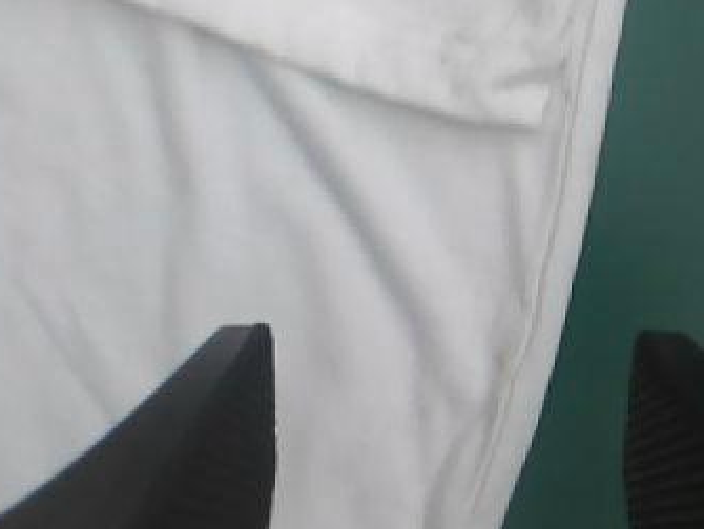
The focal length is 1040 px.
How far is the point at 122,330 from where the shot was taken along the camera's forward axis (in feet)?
0.996

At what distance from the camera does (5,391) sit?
0.310m

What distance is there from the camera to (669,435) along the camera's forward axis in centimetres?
10.3

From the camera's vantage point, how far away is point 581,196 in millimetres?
281

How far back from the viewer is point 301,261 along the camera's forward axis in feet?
0.967

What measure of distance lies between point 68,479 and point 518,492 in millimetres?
215

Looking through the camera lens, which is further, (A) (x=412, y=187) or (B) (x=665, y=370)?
(A) (x=412, y=187)

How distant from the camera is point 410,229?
0.289 m

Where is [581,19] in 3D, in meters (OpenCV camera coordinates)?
(0.063, -0.068, 0.279)

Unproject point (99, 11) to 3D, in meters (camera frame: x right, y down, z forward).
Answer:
(-0.073, -0.073, 0.300)

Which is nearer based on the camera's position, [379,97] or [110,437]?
[110,437]

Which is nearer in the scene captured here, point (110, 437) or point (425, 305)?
point (110, 437)

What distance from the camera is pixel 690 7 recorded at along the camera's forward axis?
273 millimetres

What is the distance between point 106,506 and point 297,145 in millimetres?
214

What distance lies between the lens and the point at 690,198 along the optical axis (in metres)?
0.276

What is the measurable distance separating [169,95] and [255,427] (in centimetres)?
19.9

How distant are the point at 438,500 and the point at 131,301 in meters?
0.102

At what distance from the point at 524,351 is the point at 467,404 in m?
0.021

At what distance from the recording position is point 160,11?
0.974ft

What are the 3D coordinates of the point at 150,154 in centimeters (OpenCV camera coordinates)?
(-5.7, -3.2, 30.0)

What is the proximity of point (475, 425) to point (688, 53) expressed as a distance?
117 mm
